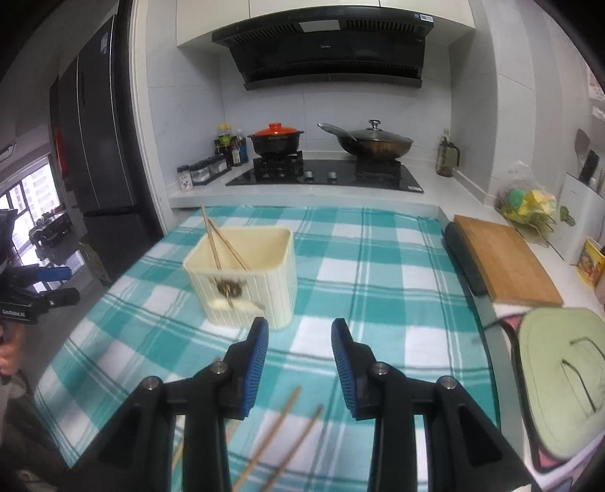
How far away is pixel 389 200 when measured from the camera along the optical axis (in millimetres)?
651

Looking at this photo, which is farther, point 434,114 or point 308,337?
point 434,114

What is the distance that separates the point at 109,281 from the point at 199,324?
1.81 metres

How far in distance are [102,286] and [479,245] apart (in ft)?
8.41

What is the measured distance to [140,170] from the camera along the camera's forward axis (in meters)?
0.72

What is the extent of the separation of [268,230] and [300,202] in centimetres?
36.1

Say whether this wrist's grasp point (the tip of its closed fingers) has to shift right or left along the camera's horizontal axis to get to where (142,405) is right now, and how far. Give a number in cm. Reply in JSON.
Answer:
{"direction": "left", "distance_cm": 5.1}

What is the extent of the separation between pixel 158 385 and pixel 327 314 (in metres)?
0.34

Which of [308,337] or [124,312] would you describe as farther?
[124,312]

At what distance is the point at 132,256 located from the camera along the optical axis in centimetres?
107.1

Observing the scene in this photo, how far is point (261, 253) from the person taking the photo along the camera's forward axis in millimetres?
426

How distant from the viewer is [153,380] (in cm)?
6.3

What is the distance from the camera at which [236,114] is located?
110.5 cm

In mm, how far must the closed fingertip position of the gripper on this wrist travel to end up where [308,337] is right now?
238

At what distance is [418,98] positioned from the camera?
825mm

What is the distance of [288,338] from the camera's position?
35.5 cm

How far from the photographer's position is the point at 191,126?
2.891 feet

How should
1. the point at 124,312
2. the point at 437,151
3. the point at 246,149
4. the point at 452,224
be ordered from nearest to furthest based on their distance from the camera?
the point at 124,312, the point at 452,224, the point at 437,151, the point at 246,149

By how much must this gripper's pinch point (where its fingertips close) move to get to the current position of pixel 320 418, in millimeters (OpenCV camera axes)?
(26, 161, 115)

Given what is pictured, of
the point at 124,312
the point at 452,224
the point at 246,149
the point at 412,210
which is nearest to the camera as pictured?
the point at 124,312

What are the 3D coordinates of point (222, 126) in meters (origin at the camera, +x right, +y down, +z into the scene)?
(-0.409, -0.729, 1.057)

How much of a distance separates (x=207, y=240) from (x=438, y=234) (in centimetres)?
59.0

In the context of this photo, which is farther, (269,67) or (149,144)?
(269,67)

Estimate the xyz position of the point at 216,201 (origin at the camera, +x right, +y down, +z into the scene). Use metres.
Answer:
(-0.304, -0.222, 0.805)

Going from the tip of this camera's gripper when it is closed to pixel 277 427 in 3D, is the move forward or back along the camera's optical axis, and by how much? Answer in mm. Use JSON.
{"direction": "forward", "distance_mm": 108}

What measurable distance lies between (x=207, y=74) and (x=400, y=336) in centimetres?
138.5

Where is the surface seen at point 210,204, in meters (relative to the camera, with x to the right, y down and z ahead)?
(-0.335, -0.216, 0.819)
